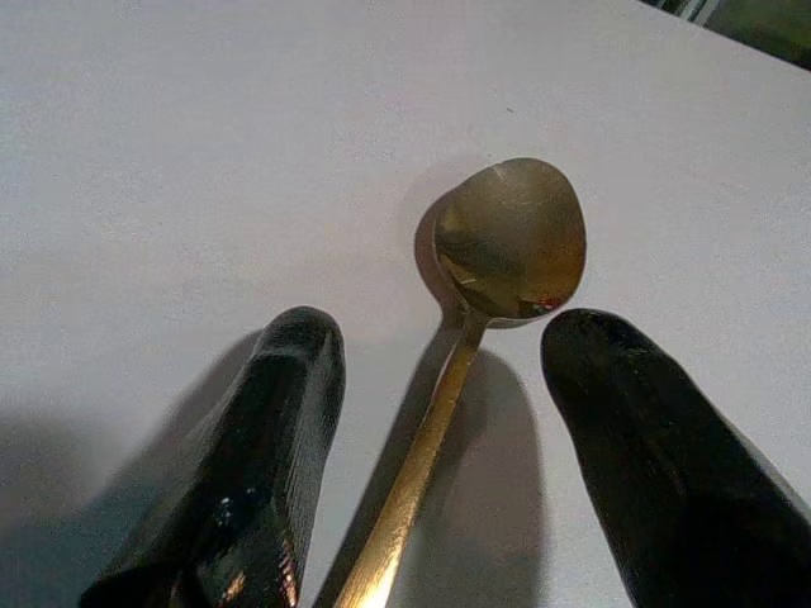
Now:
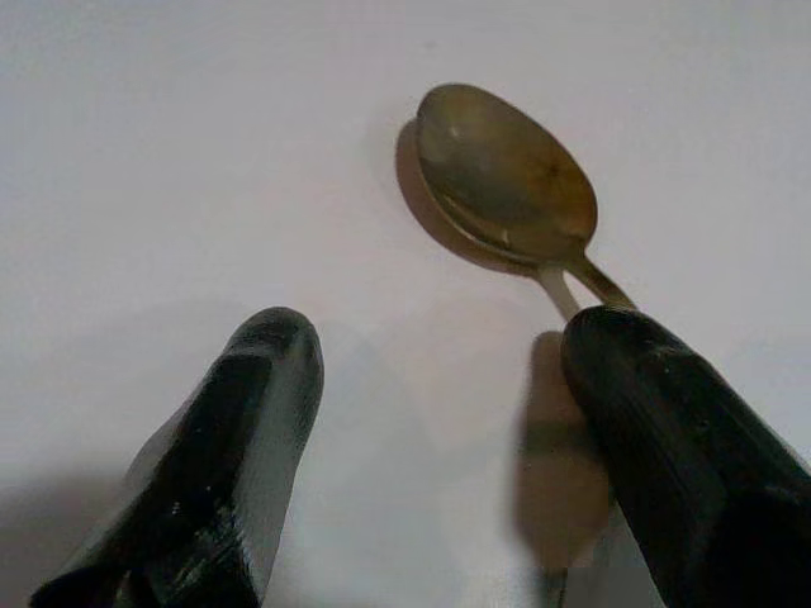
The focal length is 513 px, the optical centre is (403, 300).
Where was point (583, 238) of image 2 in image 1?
moved
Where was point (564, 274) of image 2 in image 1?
moved
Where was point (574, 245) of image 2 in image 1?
moved
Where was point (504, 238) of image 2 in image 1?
moved
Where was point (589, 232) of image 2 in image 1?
moved
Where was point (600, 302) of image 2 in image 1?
hidden
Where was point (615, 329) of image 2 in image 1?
on the gripper
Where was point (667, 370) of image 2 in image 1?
on the gripper
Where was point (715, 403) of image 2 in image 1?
on the gripper
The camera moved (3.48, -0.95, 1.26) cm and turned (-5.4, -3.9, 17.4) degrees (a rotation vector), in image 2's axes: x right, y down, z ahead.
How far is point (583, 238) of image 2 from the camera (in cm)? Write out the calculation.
Match in image 1: it moved, so can't triangulate
Depth ≈ 12.0 cm
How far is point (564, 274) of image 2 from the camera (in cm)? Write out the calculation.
Match in image 1: it moved, so can't triangulate
Depth ≈ 12.0 cm
